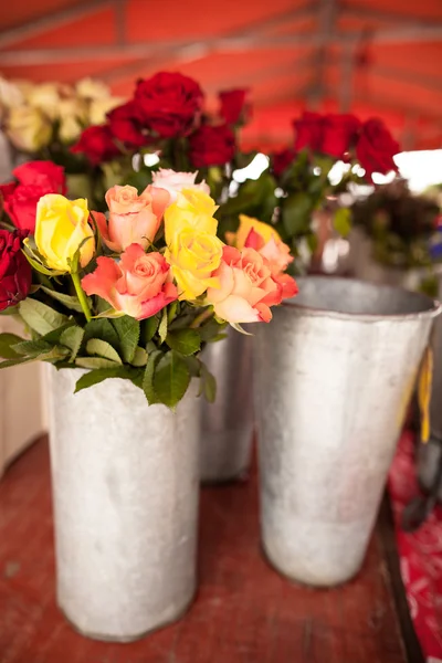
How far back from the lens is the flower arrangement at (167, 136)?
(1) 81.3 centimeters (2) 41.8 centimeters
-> 1
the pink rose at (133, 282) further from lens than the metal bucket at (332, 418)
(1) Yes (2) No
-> 2
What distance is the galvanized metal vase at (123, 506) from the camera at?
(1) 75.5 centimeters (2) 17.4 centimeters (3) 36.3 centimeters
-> 1
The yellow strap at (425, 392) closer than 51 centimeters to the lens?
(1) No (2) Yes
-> 1
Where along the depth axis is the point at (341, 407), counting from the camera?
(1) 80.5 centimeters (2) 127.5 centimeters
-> 1
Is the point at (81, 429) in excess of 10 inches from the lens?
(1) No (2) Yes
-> 2
